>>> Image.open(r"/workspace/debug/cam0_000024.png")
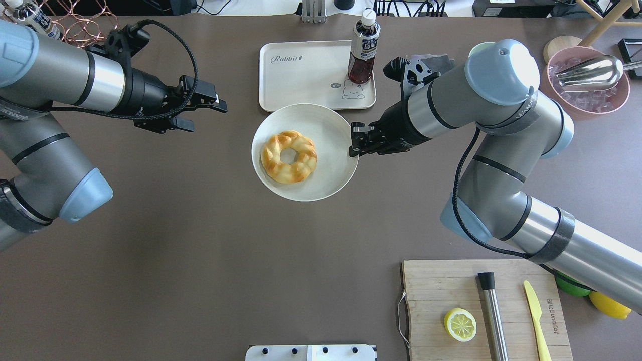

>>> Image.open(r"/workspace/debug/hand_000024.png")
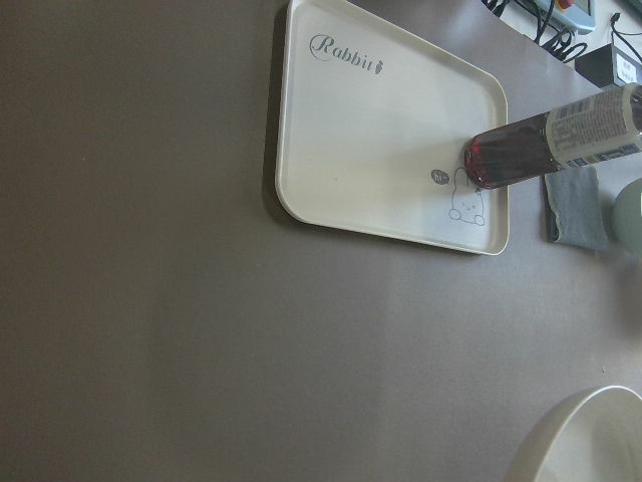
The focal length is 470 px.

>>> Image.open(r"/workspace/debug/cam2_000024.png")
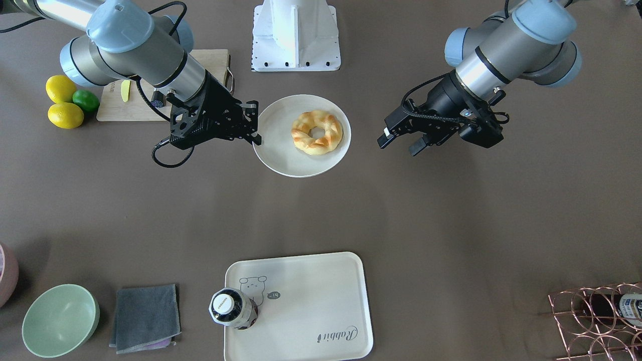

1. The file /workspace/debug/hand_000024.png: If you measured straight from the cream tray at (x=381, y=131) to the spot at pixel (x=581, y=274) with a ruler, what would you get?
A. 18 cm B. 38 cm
B
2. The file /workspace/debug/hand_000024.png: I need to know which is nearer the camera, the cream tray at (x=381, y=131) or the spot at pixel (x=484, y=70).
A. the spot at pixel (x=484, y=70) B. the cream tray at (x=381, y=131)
B
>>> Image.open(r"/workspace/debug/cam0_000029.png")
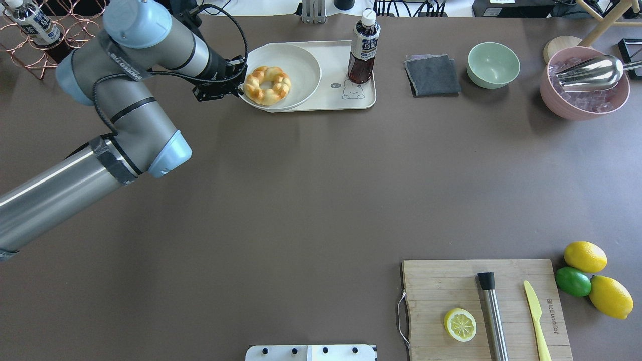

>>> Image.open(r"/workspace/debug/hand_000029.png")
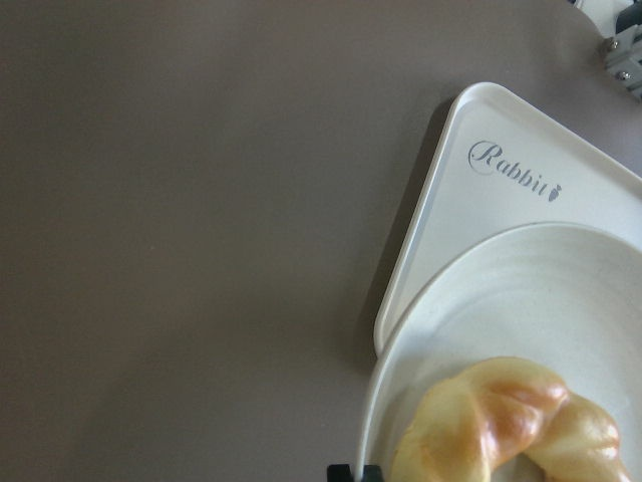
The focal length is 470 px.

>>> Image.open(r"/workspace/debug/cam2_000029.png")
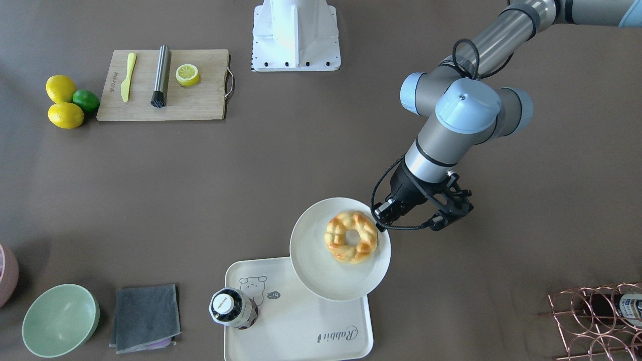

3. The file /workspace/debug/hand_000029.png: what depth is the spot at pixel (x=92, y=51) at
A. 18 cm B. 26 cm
B
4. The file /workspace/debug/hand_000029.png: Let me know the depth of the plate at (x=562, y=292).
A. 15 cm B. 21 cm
B
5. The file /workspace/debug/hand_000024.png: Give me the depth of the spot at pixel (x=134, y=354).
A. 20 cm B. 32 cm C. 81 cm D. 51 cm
B
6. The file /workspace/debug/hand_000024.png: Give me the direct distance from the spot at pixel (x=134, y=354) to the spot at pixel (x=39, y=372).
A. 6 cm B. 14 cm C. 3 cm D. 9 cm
A
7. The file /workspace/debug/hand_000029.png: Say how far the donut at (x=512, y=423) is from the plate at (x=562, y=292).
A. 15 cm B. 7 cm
B
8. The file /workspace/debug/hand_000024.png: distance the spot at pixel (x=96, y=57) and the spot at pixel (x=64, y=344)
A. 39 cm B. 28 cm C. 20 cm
C
